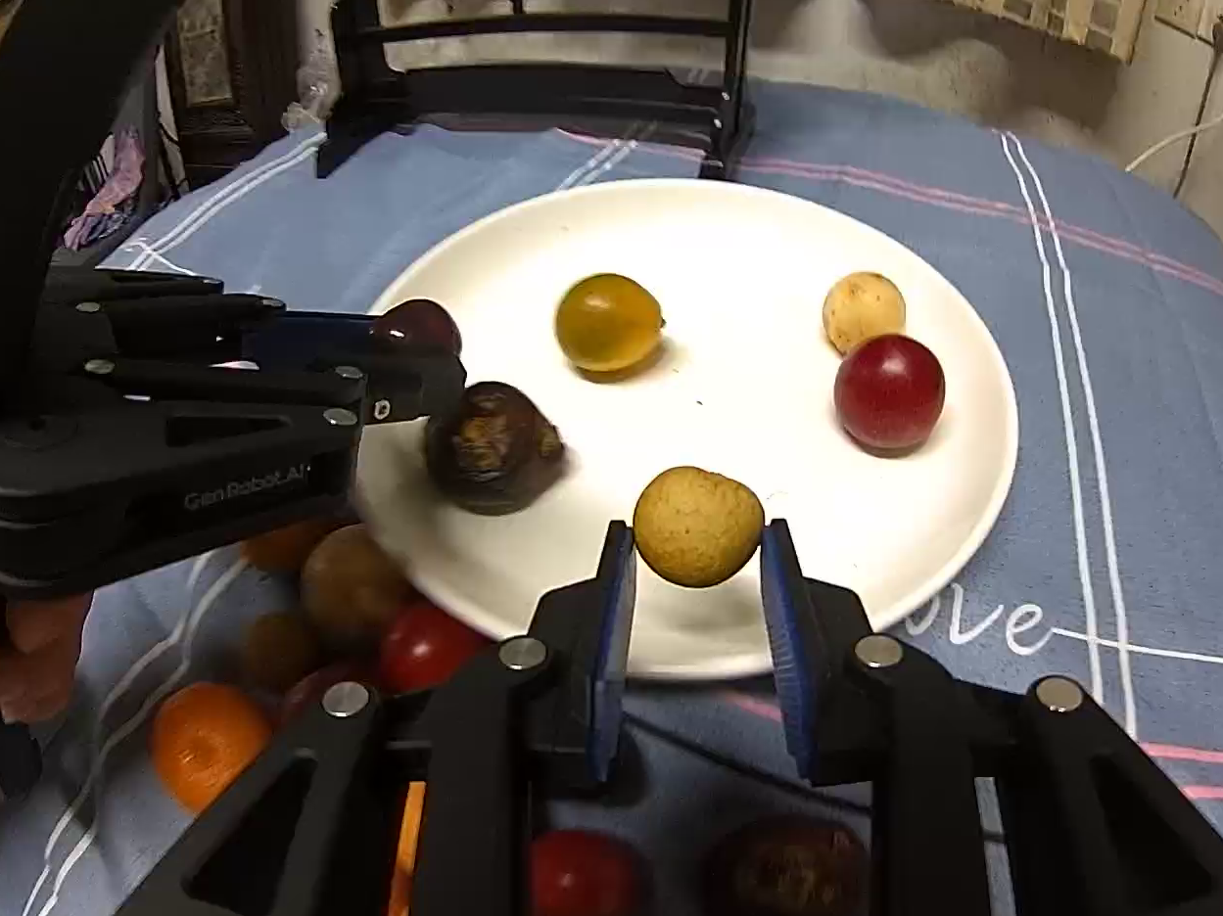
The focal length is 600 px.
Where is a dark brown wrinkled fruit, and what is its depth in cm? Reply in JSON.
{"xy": [494, 451], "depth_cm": 18.0}
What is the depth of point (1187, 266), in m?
0.323
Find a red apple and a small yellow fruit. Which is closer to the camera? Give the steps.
Red apple: pixel (892, 377), depth: about 20.1 cm
Small yellow fruit: pixel (865, 306), depth: about 23.6 cm
Comparison: 20.1 < 23.6
Answer: red apple
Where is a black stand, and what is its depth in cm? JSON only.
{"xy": [712, 115], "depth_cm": 39.8}
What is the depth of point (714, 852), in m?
0.116
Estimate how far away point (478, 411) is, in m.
0.187
